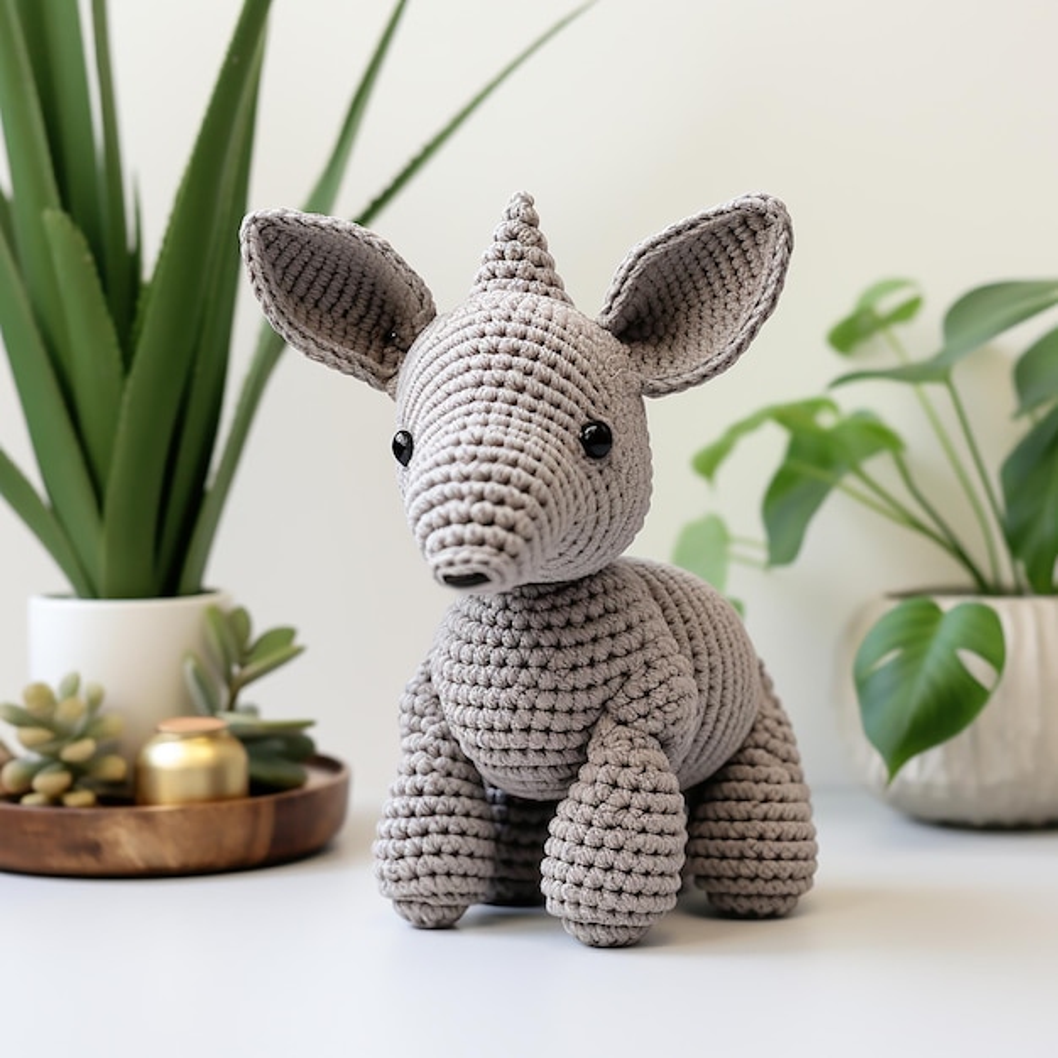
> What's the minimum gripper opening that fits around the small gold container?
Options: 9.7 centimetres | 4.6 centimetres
4.6 centimetres
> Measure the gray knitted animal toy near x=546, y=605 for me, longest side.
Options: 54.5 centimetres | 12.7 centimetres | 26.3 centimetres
26.3 centimetres
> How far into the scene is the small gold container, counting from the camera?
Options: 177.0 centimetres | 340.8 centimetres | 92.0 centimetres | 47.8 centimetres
92.0 centimetres
